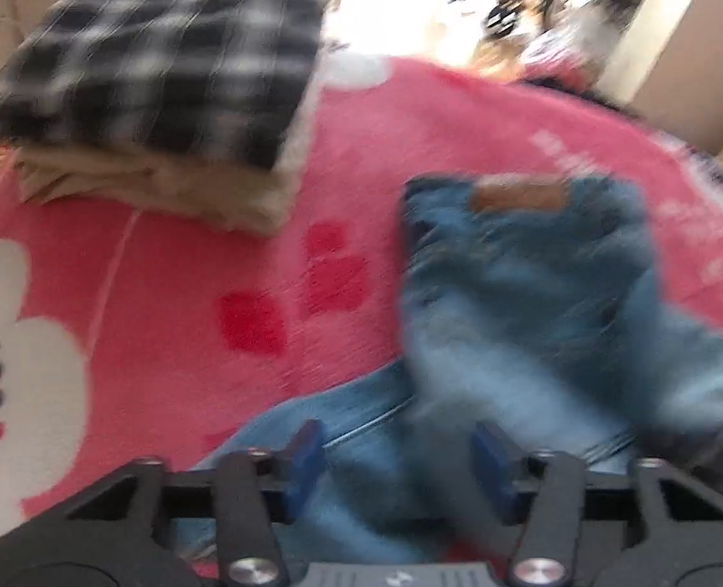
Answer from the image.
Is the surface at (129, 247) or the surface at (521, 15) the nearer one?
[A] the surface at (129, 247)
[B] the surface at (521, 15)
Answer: A
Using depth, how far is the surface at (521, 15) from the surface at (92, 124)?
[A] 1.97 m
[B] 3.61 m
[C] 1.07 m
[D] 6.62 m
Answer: A
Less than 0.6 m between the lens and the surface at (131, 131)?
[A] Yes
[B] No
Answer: A
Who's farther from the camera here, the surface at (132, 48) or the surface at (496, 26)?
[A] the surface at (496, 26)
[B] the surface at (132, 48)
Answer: A
